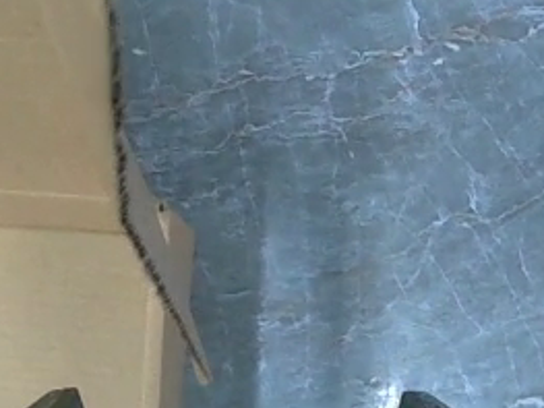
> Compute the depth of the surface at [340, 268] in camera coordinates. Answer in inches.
roughly 11.0 in
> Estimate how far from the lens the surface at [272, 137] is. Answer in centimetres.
roughly 28.6 cm
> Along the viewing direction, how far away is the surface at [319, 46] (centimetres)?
roughly 29.0 cm
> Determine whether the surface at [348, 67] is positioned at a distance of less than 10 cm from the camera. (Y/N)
N
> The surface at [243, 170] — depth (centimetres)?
roughly 28.4 cm
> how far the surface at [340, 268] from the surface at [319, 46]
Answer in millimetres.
roughly 77 mm
